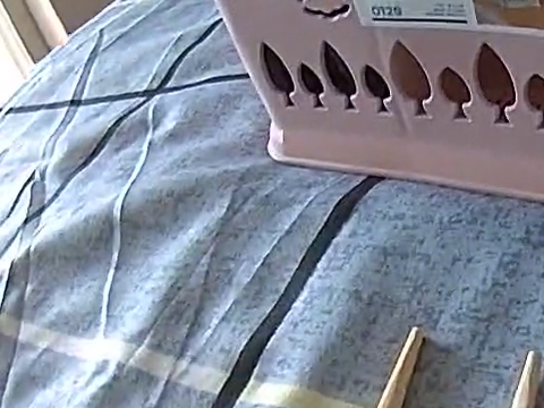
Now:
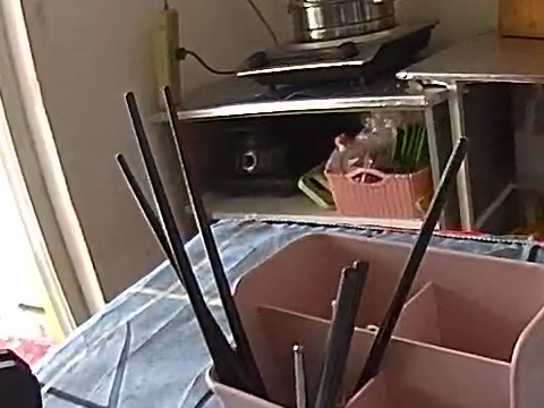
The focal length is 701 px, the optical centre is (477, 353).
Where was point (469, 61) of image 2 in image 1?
out of view
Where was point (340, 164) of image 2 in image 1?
out of view
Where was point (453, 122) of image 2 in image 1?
out of view
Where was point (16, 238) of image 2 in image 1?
[1, 64]
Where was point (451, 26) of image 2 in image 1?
out of view
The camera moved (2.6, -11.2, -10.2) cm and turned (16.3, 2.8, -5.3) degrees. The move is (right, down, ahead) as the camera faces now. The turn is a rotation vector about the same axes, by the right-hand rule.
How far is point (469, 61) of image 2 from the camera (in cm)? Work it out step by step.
Match in image 1: out of view, so can't triangulate
Estimated depth ≈ 128.1 cm
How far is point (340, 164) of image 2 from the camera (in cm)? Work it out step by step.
Match in image 1: out of view, so can't triangulate
Estimated depth ≈ 140.3 cm
